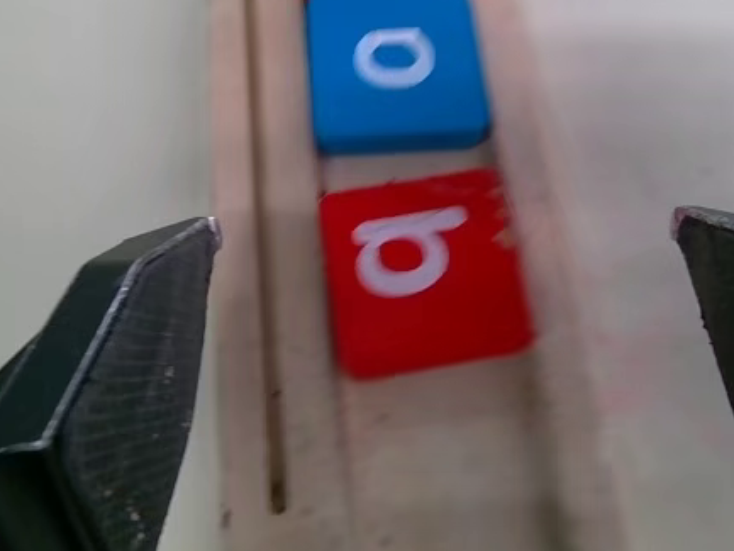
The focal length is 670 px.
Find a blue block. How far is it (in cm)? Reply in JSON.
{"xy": [392, 53], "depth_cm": 12.5}
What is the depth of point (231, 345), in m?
0.11
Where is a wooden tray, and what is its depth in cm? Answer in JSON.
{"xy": [450, 482], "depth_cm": 10.3}
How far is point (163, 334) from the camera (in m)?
0.08
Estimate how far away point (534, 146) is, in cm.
12.5
